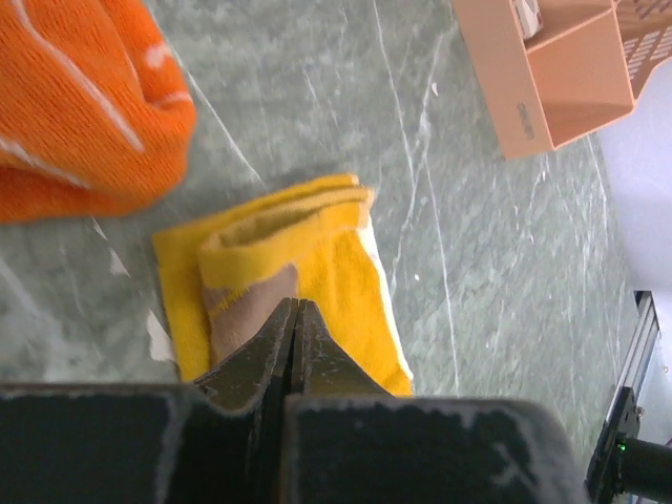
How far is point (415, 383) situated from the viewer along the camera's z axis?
30.1cm

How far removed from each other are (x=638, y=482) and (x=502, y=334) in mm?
302

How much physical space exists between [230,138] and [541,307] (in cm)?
35.6

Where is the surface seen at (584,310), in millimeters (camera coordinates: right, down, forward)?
(282, 66, 524)

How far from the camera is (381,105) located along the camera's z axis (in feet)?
0.951

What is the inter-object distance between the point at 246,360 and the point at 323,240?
0.445 feet

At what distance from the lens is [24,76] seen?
0.114 meters

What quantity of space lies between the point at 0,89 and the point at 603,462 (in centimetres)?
63.1

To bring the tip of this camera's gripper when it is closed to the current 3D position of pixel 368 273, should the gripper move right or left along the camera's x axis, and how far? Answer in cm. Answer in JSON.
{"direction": "right", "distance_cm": 2.9}

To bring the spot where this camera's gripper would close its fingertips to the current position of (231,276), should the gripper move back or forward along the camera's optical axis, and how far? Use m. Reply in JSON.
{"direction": "forward", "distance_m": 0.023}

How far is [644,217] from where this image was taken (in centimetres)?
66.8

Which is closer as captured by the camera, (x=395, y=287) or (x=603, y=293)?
(x=395, y=287)

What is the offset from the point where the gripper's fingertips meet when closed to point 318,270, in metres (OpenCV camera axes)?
(0.003, -0.009, 0.073)

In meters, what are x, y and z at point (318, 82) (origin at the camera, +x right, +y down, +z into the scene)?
(-0.010, -0.095, 0.253)

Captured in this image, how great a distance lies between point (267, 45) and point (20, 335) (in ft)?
0.563

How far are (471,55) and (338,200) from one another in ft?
0.724

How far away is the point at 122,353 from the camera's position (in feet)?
0.567

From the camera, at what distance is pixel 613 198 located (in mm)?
678

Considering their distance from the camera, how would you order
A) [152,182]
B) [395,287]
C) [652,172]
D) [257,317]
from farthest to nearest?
[652,172]
[395,287]
[257,317]
[152,182]

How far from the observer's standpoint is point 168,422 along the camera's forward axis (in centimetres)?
3.2

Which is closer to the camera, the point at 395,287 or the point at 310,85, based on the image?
the point at 310,85

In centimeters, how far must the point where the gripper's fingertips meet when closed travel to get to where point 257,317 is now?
3.5

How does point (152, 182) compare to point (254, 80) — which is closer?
point (152, 182)

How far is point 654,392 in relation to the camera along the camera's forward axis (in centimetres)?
71.0

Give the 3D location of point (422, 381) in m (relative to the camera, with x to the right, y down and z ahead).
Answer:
(0.058, 0.087, 0.307)

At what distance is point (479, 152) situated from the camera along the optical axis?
14.73 inches

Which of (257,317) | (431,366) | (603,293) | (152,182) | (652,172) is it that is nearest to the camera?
(152,182)
